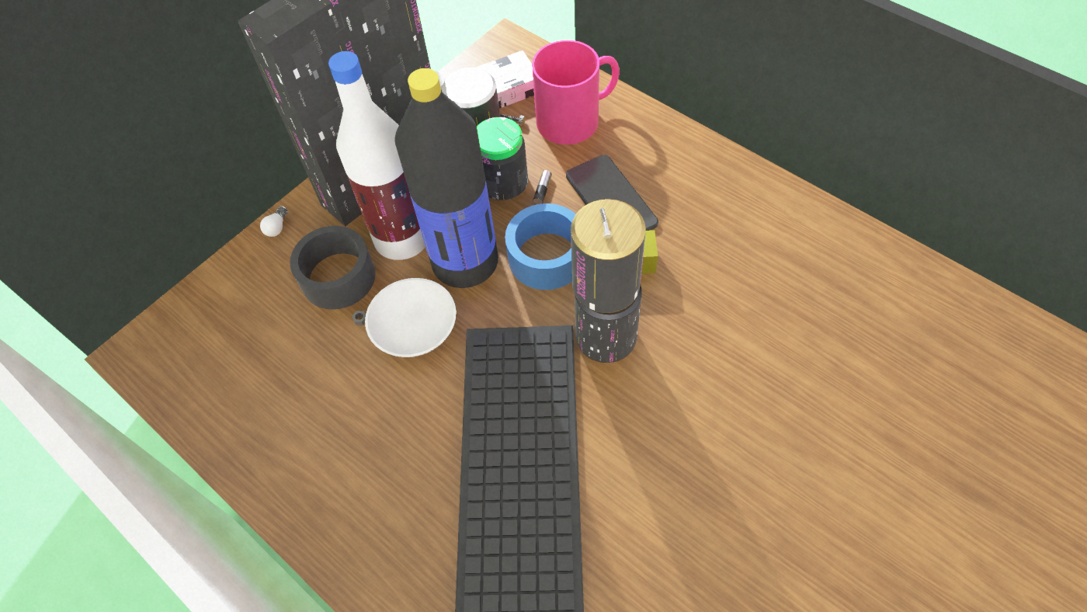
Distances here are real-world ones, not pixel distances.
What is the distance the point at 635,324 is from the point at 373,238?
1.183 ft

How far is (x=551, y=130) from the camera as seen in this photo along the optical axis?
112.7 cm

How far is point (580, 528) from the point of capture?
849mm

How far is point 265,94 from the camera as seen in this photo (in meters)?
1.409

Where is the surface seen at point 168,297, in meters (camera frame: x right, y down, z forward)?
(-0.485, -0.012, 1.041)

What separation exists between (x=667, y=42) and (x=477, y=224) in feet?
2.043

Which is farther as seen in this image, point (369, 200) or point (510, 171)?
point (510, 171)

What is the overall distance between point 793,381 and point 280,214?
69.2cm

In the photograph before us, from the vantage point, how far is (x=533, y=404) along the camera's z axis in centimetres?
92.0

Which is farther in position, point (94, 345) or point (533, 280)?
point (94, 345)

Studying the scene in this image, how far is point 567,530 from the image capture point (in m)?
0.844

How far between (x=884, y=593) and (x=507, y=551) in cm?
38.5

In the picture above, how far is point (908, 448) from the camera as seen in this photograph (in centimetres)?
89.1

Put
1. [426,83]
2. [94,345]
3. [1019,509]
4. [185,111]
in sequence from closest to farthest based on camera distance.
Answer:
1. [426,83]
2. [1019,509]
3. [185,111]
4. [94,345]

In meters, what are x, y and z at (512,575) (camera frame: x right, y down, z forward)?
(-0.032, 0.276, 0.826)

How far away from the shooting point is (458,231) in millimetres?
924

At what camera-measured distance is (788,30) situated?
1.178 metres
